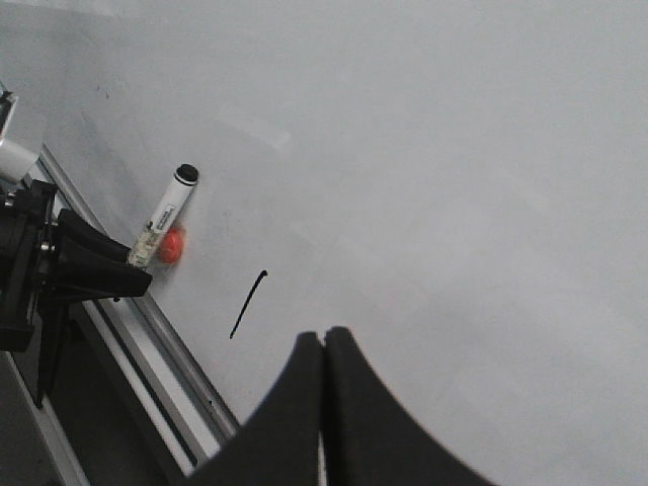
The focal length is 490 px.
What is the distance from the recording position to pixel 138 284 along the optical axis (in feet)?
1.21

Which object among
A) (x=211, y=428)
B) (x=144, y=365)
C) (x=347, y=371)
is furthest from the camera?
(x=144, y=365)

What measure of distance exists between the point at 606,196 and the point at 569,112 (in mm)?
32

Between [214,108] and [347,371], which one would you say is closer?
[347,371]

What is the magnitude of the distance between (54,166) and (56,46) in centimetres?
12.1

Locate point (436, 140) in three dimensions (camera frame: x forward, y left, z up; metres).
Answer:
(0.214, -0.047, 0.040)

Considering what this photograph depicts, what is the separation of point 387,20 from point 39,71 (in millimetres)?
434

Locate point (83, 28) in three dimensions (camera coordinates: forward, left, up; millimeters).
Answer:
(426, 208, 173)

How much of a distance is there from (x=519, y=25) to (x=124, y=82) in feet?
1.03

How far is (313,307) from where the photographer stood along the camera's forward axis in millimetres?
283

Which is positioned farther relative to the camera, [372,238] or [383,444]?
[372,238]

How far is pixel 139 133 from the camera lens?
0.39 metres

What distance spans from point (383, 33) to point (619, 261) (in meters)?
0.14

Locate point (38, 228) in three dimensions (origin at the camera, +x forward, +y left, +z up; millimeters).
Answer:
(332, 192, 3)

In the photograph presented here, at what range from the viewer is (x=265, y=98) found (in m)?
0.28

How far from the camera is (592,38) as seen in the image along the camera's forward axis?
0.17 m

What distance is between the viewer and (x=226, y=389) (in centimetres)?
36.1

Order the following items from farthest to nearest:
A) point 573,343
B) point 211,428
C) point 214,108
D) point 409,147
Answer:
point 211,428
point 214,108
point 409,147
point 573,343

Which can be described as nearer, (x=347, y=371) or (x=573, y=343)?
(x=347, y=371)

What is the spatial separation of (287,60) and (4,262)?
0.21 metres

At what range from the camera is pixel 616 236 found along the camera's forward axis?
173 millimetres

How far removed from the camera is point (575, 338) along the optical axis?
0.615ft

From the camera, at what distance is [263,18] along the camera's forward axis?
0.28 m
